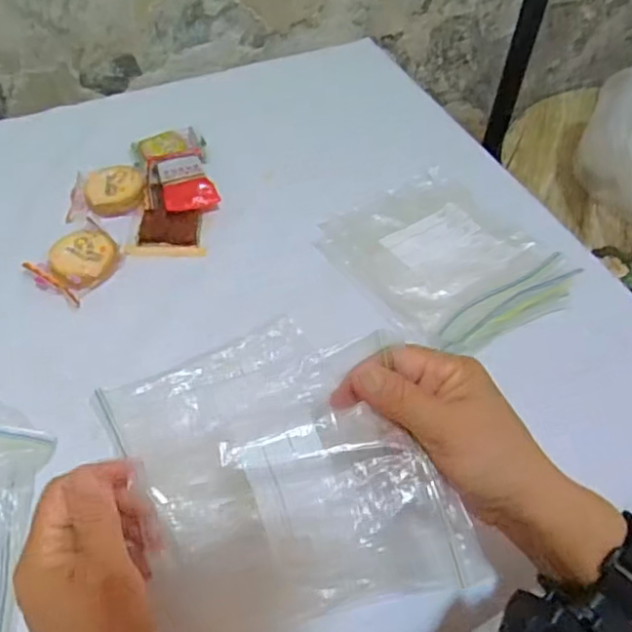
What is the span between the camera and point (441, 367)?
32.7 cm

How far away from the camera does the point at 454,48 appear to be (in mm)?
981

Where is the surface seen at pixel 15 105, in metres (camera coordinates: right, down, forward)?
(-0.368, -0.257, 0.771)

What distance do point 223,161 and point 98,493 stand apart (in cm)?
36.9

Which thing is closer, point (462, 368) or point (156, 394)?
point (462, 368)

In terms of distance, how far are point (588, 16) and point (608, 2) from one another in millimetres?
35

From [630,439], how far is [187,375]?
12.45 inches

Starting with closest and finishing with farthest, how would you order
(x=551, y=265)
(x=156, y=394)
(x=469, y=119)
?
(x=156, y=394)
(x=551, y=265)
(x=469, y=119)

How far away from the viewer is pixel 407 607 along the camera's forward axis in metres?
0.359

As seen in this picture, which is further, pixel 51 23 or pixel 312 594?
pixel 51 23

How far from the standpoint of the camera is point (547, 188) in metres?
0.678

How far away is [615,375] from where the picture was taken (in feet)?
1.530

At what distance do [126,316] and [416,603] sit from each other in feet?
0.930

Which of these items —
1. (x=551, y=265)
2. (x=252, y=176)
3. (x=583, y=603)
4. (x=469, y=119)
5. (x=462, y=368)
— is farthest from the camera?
(x=469, y=119)

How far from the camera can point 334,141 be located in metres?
0.607

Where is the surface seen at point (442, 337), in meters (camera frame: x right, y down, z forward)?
(0.092, 0.016, 0.457)

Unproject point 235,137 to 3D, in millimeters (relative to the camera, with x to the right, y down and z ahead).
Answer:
(-77, -172, 607)

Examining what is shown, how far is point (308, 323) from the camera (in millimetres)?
477

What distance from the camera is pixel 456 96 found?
41.51 inches

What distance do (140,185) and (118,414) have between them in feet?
0.720

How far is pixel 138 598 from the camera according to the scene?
0.290m

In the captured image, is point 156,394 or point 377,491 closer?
point 377,491

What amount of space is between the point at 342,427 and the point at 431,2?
78.6 cm
